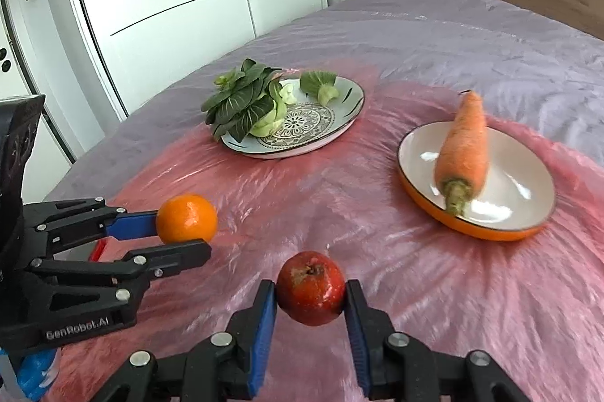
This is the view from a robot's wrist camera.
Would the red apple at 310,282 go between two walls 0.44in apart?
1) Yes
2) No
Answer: 2) No
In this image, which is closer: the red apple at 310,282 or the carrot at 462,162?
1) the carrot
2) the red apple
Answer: 2) the red apple
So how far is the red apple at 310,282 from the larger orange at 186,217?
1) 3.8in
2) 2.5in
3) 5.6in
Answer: 1) 3.8in
